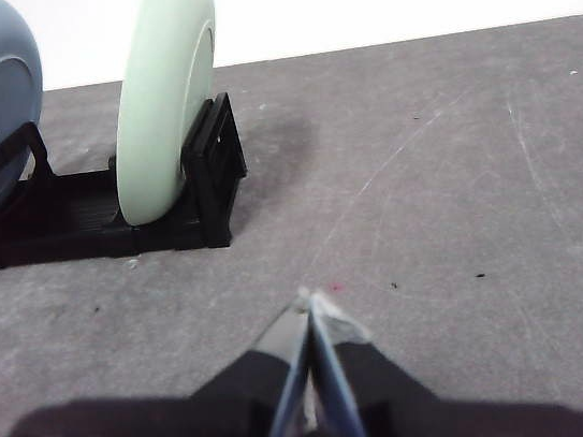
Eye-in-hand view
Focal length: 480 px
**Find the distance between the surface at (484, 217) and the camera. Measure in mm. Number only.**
342

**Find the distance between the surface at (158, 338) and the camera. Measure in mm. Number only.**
300

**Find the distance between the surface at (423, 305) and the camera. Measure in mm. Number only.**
285

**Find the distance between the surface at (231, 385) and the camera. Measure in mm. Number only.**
83

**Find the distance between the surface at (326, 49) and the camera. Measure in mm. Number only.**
748

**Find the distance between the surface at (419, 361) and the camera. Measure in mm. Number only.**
253

